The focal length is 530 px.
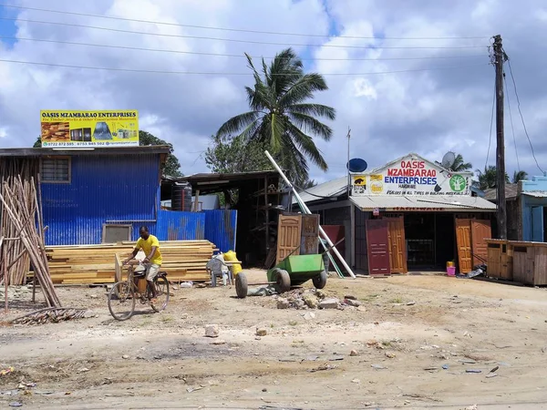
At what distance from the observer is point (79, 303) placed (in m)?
12.8

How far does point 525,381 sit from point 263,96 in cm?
2578

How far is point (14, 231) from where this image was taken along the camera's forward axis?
14.8m

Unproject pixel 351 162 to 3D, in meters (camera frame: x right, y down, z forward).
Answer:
(3.23, -1.76, 22.14)

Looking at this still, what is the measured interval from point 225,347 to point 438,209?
48.8ft

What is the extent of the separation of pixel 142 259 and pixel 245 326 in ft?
9.84

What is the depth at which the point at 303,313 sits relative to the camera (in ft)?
35.2

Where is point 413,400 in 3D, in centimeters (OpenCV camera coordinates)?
(154, 215, 586)

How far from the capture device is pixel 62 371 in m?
6.89

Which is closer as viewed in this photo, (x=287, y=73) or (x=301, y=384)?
(x=301, y=384)

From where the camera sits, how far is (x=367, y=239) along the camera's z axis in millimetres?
20219

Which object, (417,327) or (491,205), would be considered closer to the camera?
(417,327)

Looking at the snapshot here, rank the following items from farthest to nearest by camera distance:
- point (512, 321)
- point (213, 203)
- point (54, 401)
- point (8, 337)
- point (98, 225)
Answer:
point (213, 203) → point (98, 225) → point (512, 321) → point (8, 337) → point (54, 401)

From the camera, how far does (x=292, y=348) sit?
27.0 ft

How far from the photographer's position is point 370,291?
49.4ft

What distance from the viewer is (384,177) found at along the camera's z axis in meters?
22.2

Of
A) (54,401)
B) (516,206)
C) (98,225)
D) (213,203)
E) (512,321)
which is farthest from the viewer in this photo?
(213,203)

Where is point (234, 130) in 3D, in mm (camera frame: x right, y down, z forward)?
(-2320, -4449, 31953)

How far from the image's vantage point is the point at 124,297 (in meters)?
10.7

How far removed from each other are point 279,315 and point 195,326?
1800 mm

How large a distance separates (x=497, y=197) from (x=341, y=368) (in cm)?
1548

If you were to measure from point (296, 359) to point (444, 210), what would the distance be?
15.0 meters
